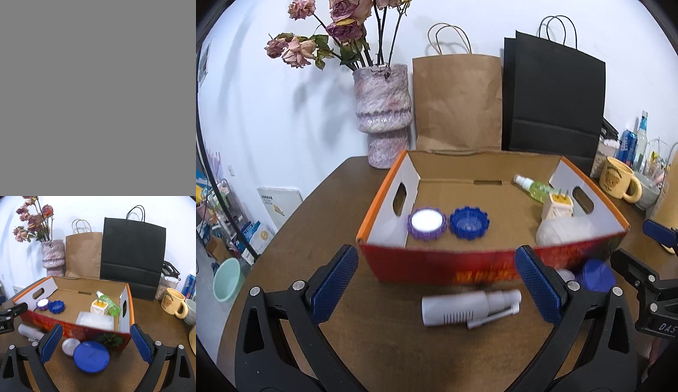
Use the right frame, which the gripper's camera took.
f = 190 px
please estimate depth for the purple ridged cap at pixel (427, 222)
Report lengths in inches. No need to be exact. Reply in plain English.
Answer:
Seen from the camera, the purple ridged cap at pixel (427, 222) lies at a depth of 9 inches.
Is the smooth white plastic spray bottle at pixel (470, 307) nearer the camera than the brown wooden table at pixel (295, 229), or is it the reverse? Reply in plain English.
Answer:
The nearer to the camera, of the smooth white plastic spray bottle at pixel (470, 307) and the brown wooden table at pixel (295, 229), is the smooth white plastic spray bottle.
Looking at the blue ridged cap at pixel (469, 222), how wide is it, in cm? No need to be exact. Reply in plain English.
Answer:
The blue ridged cap at pixel (469, 222) measures 5 centimeters across.
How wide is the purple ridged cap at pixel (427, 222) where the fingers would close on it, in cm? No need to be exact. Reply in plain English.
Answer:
To fit around the purple ridged cap at pixel (427, 222), the fingers should spread 5 centimeters.
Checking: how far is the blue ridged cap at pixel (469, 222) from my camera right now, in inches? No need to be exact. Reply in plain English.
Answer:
Along the camera's viewing axis, the blue ridged cap at pixel (469, 222) is 10 inches out.
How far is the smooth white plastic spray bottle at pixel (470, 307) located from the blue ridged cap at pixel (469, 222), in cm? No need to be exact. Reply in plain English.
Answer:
The vector from the smooth white plastic spray bottle at pixel (470, 307) to the blue ridged cap at pixel (469, 222) has a length of 13 centimeters.
